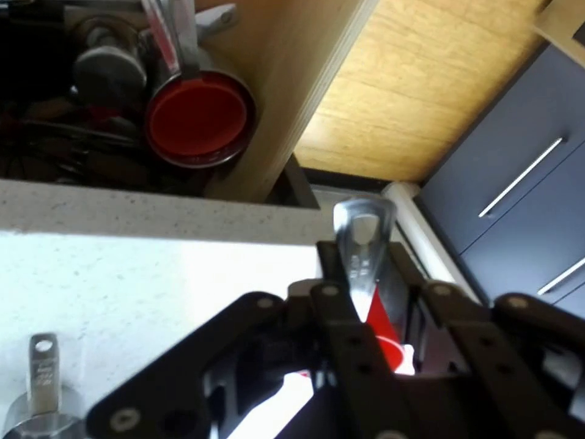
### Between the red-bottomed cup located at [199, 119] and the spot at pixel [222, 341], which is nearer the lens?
The spot at pixel [222, 341]

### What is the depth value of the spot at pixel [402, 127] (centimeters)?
142.0 cm

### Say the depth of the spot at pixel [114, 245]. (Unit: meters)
0.237 m

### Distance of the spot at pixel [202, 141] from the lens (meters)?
0.347 m

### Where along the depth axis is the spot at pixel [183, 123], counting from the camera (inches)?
12.8 in

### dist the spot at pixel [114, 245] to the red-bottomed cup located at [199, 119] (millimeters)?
129 mm

